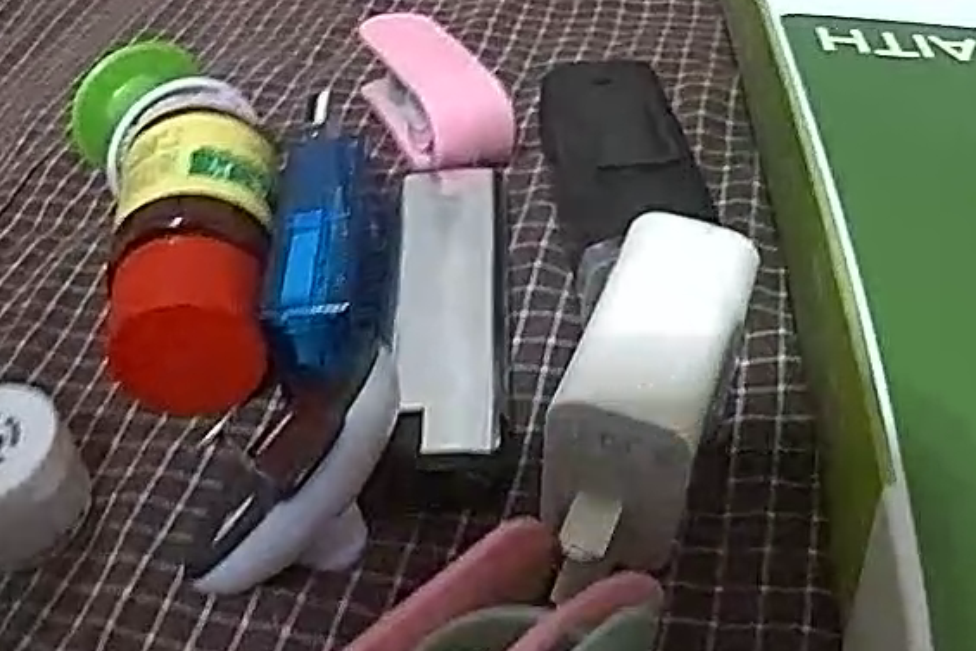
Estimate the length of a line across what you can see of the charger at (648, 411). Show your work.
True span ≈ 1.9 cm
Edges: (559, 383), (706, 430)
Apparent span = √((706 − 559)² + (430 − 383)²) = 154 px
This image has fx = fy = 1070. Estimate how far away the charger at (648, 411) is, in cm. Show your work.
Distance from the camera = focal length × true span ÷ apparent span = 1070 × 1.9 ÷ 154 = 13.2 cm
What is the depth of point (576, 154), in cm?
18.3
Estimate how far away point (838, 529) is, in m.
0.130
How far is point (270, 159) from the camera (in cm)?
19.8
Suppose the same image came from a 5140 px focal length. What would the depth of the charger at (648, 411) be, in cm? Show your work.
Distance from the camera = focal length × true span ÷ apparent span = 5140 × 1.9 ÷ 154 = 63.4 cm
